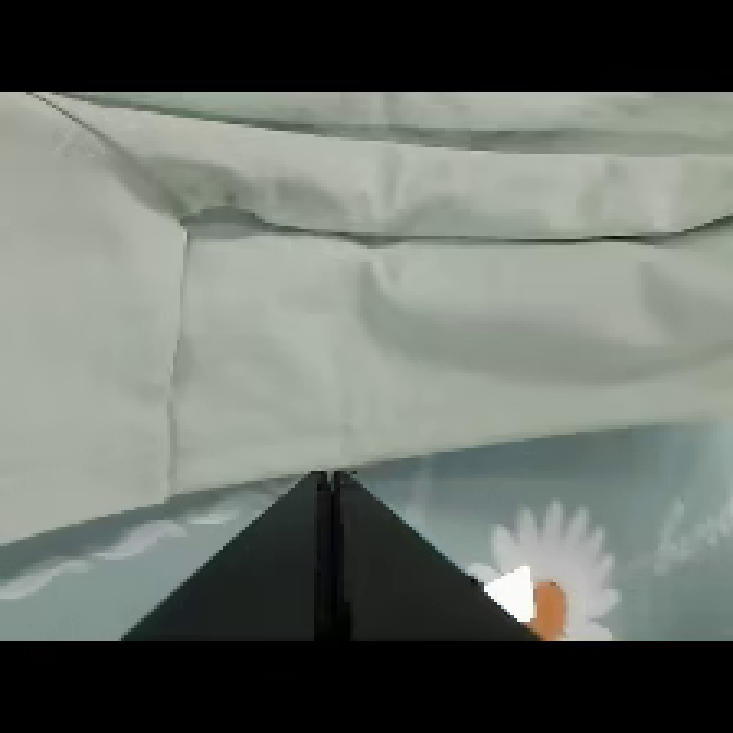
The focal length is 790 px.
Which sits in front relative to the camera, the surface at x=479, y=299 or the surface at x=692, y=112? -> the surface at x=479, y=299
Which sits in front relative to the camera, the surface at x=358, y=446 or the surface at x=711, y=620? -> the surface at x=358, y=446
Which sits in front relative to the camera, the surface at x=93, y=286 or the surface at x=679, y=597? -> the surface at x=93, y=286
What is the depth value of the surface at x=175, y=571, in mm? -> 281 mm
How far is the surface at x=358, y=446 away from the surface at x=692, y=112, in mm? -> 289 mm
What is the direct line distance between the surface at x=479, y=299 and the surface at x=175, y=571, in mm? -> 174 mm
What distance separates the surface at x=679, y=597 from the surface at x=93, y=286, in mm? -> 373 mm
